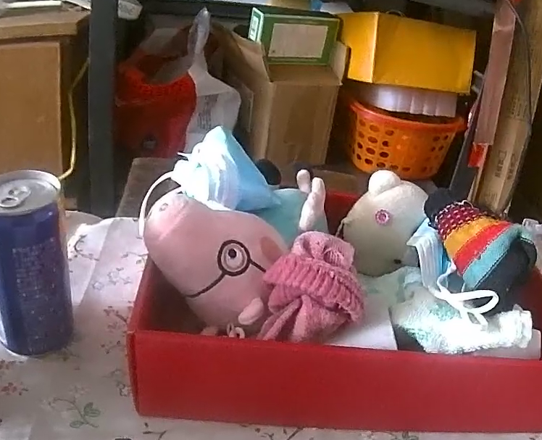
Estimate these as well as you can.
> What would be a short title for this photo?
Plush toys in a red box
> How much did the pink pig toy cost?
The photo doesn't show what the pig toy cost, so I can't tell.
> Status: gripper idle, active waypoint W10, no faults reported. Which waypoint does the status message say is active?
The active waypoint is W10.
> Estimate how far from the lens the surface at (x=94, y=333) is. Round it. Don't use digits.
Thirty-six centimetres
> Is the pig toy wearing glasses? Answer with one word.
Yes
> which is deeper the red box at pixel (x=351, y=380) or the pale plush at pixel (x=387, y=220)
The pale plush
